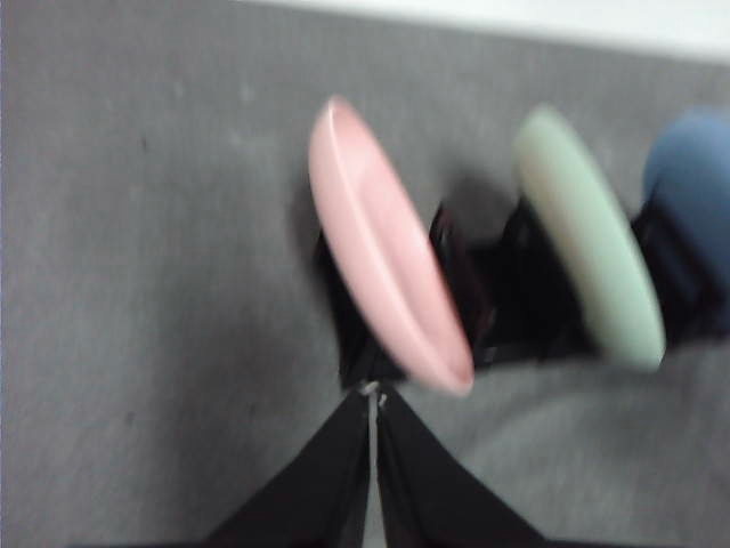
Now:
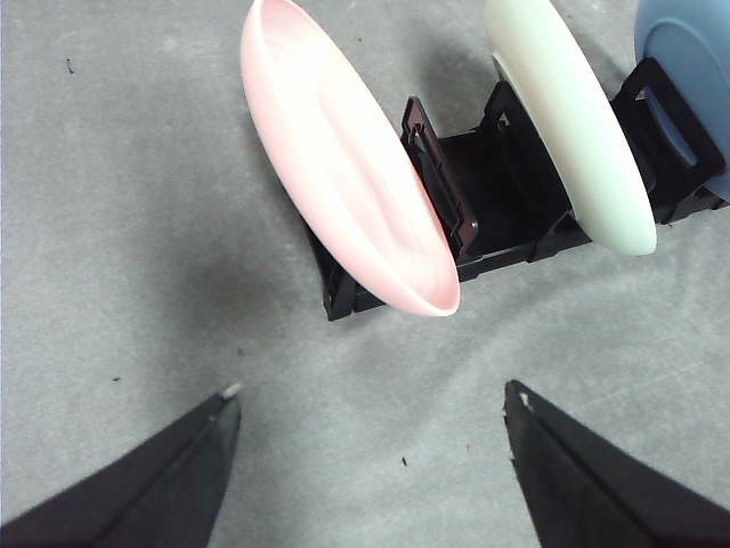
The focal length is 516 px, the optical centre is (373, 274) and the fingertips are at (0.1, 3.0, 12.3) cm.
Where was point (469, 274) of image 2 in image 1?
[483, 361]
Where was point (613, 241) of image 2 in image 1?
[623, 349]
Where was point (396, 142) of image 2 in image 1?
[428, 239]
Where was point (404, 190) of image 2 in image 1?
[431, 279]
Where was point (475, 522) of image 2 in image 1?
out of view
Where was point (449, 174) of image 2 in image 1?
[471, 271]
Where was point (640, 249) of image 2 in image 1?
[649, 358]
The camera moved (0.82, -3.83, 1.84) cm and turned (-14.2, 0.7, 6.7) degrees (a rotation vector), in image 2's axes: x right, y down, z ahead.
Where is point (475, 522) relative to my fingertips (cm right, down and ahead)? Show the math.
Same point in image 1: out of view, so can't triangulate
Depth ≈ 31.5 cm
Right of the camera ≈ 6.1 cm
Down from the camera ≈ 15.0 cm
From the fingertips = (right, down, depth) - fingertips = (6.1, 15.0, 31.5) - (0.1, 3.0, 12.3) = (6.0, 12.0, 19.2) cm
Would closing now pinch that exact spot? no
